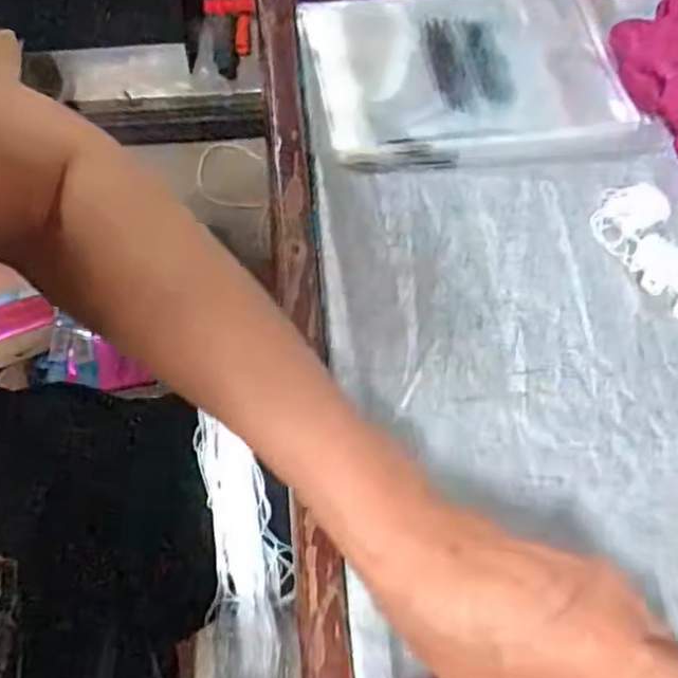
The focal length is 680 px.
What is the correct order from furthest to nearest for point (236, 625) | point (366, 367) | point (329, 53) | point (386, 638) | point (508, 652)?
point (236, 625)
point (329, 53)
point (366, 367)
point (386, 638)
point (508, 652)

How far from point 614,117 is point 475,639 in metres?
0.326

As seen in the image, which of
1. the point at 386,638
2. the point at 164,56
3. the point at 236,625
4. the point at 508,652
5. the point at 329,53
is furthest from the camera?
the point at 164,56

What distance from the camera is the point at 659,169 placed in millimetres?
430

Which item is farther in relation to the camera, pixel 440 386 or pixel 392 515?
pixel 440 386

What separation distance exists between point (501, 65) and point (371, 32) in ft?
0.290

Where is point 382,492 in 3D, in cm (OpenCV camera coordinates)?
(1.7, 6.1, 27.9)

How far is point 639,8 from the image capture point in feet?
1.578

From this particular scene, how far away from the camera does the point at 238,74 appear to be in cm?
116.4

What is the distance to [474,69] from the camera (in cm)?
44.0

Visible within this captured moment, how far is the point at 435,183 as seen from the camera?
413 mm

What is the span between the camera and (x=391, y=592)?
0.886 ft

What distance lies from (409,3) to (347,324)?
24.4 cm

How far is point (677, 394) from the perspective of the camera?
0.381 metres

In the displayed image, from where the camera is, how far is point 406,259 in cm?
39.3

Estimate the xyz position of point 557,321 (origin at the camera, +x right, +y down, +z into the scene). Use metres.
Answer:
(0.122, -0.011, 0.391)

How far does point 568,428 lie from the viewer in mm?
368

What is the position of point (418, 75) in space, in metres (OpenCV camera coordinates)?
(0.051, -0.170, 0.432)

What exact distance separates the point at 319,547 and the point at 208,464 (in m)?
0.212

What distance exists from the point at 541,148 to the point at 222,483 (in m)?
0.322

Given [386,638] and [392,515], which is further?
[386,638]

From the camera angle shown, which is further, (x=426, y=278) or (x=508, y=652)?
(x=426, y=278)

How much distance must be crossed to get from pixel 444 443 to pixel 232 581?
23.7 cm
